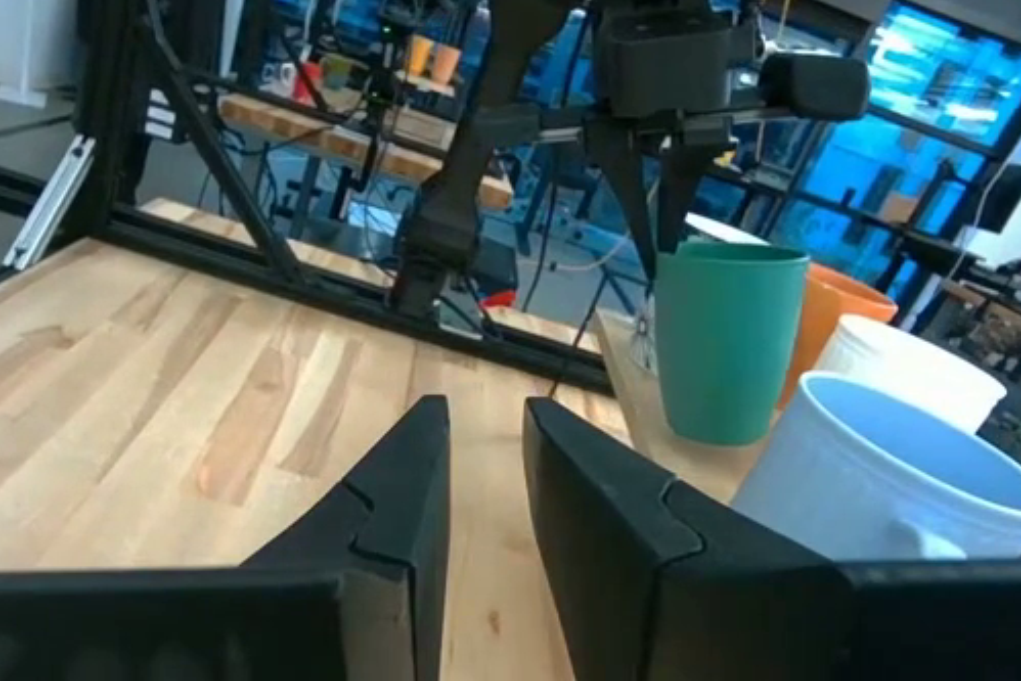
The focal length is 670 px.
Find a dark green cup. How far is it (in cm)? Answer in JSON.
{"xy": [731, 285], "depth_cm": 32.4}
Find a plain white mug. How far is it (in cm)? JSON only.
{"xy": [884, 487], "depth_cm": 21.2}
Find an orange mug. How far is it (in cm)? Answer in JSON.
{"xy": [839, 295], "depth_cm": 44.4}
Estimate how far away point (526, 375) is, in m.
0.75
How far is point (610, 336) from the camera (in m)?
0.51
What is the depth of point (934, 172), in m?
4.49
